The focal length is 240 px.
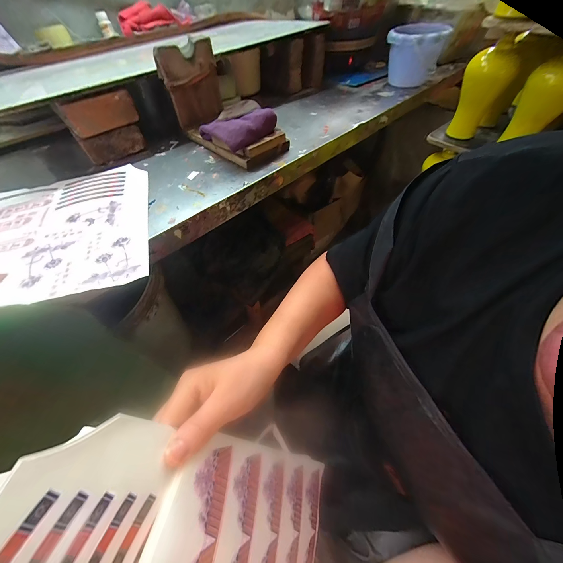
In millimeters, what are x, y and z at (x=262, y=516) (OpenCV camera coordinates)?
(-19, 237, 245)

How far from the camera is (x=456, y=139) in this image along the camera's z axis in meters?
0.680

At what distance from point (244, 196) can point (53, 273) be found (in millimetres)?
295

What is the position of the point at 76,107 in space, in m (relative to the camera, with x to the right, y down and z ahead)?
(-0.355, -0.301, 0.419)

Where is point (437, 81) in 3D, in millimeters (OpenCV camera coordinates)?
(539, -691, 836)

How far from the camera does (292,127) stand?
580mm

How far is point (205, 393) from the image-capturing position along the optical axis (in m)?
0.223

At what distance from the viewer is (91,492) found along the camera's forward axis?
6.00 inches

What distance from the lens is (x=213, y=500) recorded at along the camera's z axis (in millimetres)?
206

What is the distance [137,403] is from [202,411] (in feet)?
1.105

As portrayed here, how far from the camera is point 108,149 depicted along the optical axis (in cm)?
48.1

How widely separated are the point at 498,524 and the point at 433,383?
0.109 metres

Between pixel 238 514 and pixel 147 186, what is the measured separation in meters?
0.486

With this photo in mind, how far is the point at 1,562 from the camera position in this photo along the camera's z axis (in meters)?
0.120

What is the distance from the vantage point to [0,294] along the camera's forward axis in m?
0.303

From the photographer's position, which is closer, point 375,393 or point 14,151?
point 375,393

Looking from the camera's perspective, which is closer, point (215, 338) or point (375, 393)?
point (375, 393)

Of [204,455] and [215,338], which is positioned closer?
[204,455]

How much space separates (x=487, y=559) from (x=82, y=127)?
2.562 feet

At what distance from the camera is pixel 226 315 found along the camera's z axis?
0.947m

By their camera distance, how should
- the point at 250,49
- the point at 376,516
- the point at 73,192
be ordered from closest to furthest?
the point at 376,516 < the point at 73,192 < the point at 250,49

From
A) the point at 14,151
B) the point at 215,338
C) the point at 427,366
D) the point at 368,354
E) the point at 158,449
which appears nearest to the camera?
the point at 158,449

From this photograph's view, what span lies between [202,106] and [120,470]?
2.067 feet
